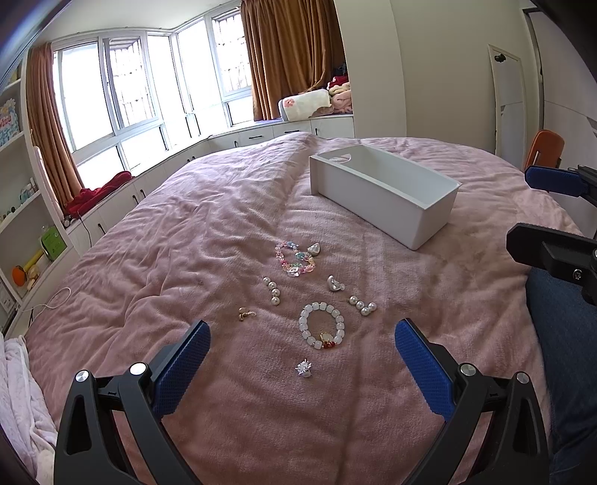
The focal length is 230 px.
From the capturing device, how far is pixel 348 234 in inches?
16.52

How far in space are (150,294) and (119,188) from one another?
1.297 m

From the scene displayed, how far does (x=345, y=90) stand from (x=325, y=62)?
0.488 metres

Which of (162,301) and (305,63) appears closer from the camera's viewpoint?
(162,301)

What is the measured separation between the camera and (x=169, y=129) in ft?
7.054

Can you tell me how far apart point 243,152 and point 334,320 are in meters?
1.013

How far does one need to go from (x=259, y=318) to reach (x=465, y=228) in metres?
0.451

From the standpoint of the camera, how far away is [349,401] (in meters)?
0.210

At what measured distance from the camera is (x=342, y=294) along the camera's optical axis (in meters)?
0.324

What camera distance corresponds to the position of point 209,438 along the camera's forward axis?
17.4 cm

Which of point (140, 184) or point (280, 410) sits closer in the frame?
point (280, 410)

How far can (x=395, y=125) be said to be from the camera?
1.341 meters

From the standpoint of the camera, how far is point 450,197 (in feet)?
1.179

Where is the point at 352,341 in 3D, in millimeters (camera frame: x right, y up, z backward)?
(65, -105, -268)

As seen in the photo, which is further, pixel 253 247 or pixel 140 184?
pixel 140 184

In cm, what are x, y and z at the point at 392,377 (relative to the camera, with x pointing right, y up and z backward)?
(10.7, -14.1, -22.7)

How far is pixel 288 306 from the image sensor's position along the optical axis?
0.310 m

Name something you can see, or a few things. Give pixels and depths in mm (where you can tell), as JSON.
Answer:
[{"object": "empty white box", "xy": [384, 194], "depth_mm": 369}, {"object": "gold ring", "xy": [246, 314]}, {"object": "pastel bead bracelet", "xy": [294, 259]}, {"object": "pink blanket", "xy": [209, 231], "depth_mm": 463}, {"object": "white bead bracelet", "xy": [321, 330]}]
